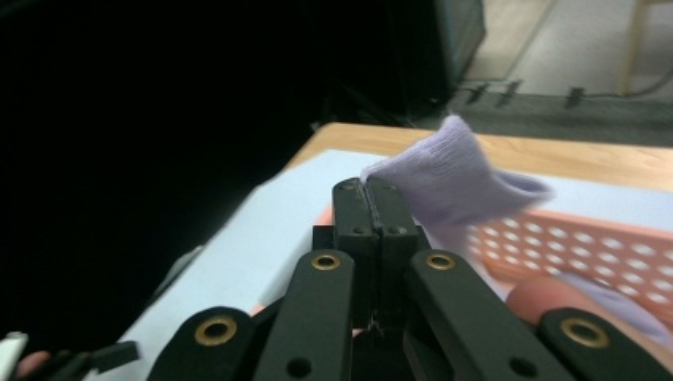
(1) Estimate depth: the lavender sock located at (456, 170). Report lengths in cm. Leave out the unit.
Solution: 11.7
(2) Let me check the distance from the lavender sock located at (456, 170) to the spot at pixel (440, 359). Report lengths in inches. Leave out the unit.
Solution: 2.7
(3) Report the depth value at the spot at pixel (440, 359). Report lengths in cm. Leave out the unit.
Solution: 6.6
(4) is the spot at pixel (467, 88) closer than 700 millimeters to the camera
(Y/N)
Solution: N
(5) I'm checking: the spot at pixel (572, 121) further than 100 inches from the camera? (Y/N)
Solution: N
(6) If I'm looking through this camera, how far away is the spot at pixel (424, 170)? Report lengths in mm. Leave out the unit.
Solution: 114
